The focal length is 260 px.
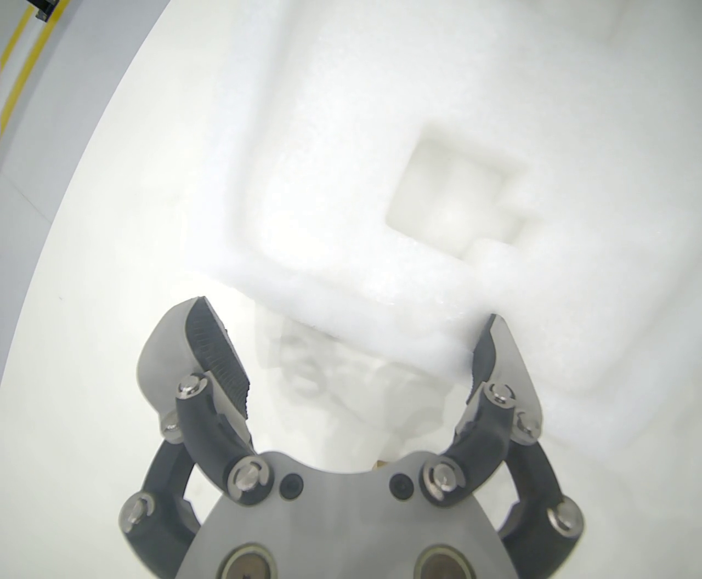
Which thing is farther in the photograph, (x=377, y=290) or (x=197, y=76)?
(x=197, y=76)

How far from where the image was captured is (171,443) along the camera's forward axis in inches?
2.98

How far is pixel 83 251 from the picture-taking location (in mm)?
165

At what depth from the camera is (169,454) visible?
0.074 metres

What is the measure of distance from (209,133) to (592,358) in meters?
0.231

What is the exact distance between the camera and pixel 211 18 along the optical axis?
0.140 metres

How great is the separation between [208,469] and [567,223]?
160mm

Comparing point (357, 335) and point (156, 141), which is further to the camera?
point (156, 141)

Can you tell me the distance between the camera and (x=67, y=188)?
6.37 inches

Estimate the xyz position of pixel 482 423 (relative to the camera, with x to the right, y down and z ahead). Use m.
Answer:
(0.038, 0.034, 0.070)

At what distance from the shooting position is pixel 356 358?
149mm

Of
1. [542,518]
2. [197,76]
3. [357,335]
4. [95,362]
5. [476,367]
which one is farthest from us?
[95,362]

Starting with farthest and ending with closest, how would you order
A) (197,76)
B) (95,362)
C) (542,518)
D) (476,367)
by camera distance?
(95,362)
(197,76)
(476,367)
(542,518)

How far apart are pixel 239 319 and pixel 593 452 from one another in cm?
21.4

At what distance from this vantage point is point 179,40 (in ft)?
0.472

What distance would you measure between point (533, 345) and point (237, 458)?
0.408ft

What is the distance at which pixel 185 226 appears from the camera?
154mm

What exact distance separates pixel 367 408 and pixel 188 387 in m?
0.102

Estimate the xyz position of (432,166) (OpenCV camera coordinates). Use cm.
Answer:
(4.1, -6.1, 11.8)

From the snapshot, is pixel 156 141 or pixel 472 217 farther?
pixel 156 141

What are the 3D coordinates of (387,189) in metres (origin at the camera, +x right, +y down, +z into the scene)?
(0.020, -0.051, 0.120)

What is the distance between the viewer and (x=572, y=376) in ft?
0.379

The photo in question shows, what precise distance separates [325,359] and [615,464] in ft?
0.584
